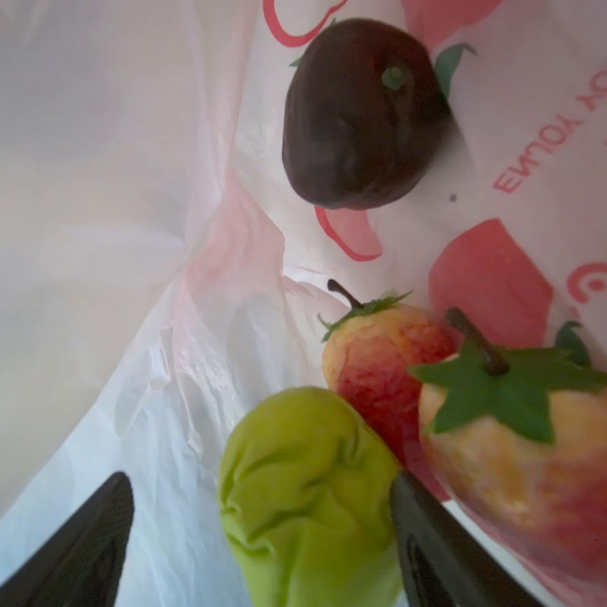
Operator: Please report the left/right offset of the strawberry @ (384, 362) from the gripper. Measure in centimetres.
Robot: 4.9cm right
Operator: In the gripper frame, how far must I translate up or down so I'm aligned with the green pear @ (306, 493), in centimetres?
Robot: 0.4cm down
Operator: the move, not forward, that aims the claw at the dark purple fruit @ (357, 110), in centimetres?
Robot: 3.5cm right, then 8.8cm up
Operator: Along the line the hand is pointing, how far ahead of the fingertips does the dark purple fruit @ (357, 110) lie, in centimetres?
Robot: 6.9cm
